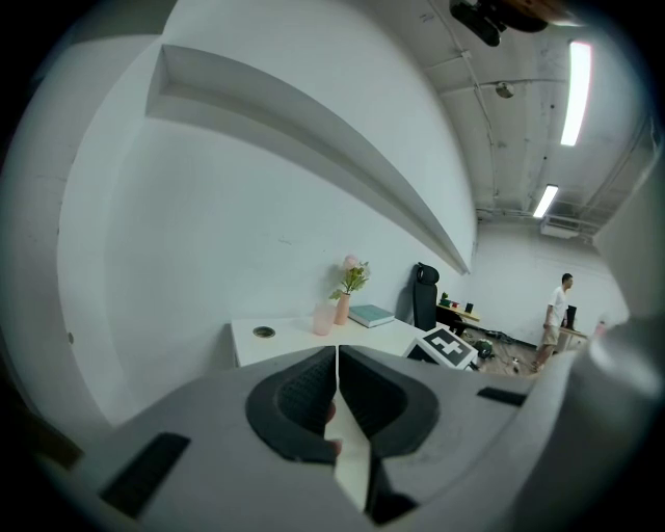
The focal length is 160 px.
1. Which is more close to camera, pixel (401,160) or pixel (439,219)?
Pixel (401,160) is in front.
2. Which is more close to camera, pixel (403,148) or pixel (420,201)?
Pixel (403,148) is in front.
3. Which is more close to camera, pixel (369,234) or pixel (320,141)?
Pixel (320,141) is in front.
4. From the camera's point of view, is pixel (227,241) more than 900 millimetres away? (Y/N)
N
